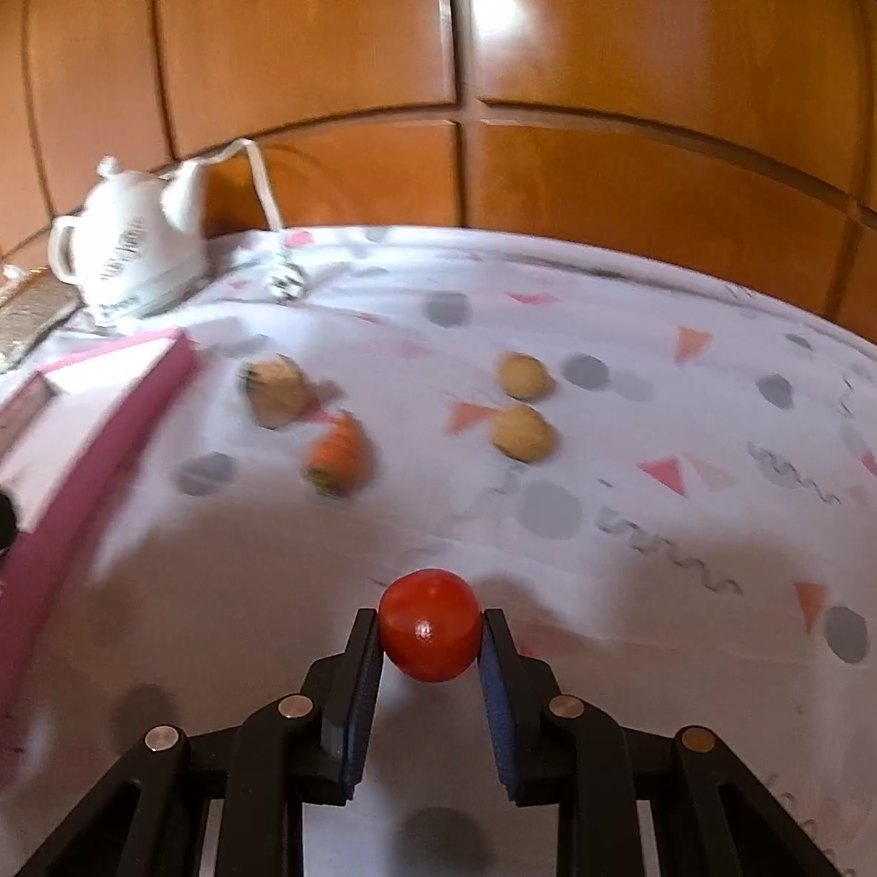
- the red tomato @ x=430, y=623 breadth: 27 millimeters
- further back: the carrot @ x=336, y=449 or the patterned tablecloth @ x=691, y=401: the patterned tablecloth
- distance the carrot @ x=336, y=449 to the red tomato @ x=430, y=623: 101 millimeters
